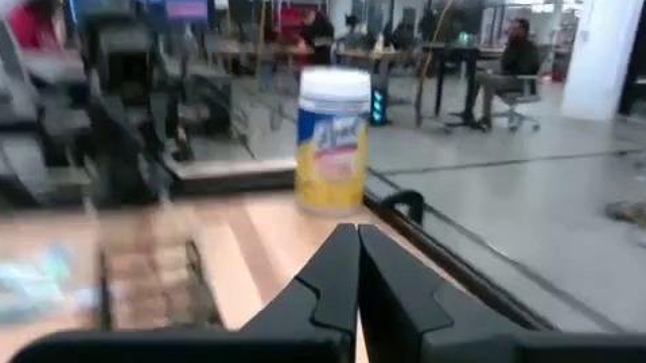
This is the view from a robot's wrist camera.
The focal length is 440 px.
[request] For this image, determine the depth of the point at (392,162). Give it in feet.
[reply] 13.5 feet.
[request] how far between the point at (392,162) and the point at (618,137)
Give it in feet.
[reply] 10.0 feet.
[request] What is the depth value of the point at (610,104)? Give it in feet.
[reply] 17.9 feet.
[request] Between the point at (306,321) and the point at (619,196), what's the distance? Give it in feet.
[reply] 13.5 feet.
